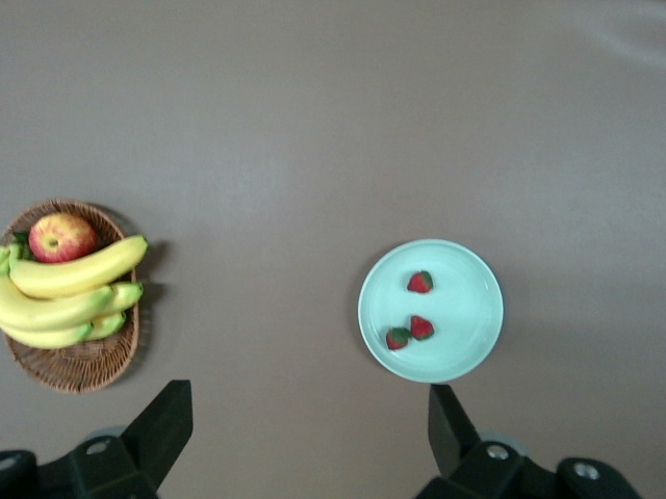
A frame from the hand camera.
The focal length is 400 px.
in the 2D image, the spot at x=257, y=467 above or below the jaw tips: below
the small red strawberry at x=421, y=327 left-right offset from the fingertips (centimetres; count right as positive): +12.8
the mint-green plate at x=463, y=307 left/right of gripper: right
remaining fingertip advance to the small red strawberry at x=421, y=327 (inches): 15.3
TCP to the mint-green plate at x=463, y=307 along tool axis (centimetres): 40.5
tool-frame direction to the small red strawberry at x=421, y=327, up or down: down
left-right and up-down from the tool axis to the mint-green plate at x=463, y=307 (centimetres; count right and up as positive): [+19.0, -4.9]
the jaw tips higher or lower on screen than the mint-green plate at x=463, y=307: lower
